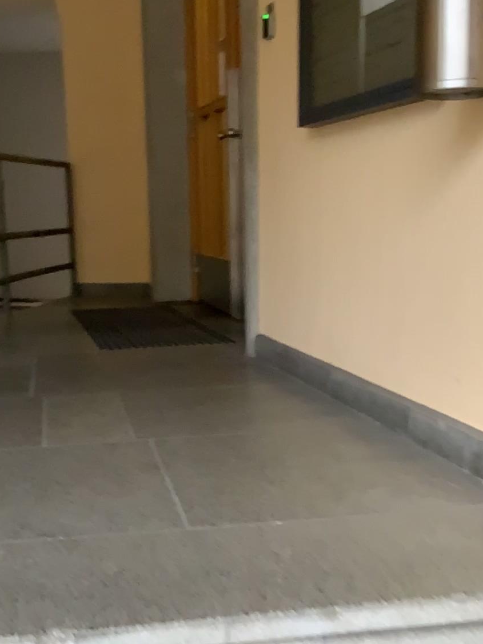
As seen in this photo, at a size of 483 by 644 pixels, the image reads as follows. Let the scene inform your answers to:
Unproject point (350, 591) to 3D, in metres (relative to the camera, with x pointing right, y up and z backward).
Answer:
(0.18, -0.45, -1.50)

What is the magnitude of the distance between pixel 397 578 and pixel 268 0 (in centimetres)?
265

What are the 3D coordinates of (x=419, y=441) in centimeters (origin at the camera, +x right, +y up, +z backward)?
(46, -31, -237)

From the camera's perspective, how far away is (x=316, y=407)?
2915 millimetres

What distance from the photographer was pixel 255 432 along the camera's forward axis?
8.44 feet

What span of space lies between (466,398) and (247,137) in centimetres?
189

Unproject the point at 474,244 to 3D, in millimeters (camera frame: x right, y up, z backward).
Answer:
(550, 182, -2167)

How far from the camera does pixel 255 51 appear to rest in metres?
3.70

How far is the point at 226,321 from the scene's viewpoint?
4.99m

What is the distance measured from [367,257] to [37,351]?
1.79 metres

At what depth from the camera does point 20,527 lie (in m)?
1.83

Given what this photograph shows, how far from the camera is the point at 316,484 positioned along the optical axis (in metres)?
2.08

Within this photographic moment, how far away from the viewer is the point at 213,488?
2.06 m

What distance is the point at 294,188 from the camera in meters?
3.54

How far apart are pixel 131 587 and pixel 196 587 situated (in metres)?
0.11

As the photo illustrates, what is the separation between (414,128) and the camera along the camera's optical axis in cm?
246
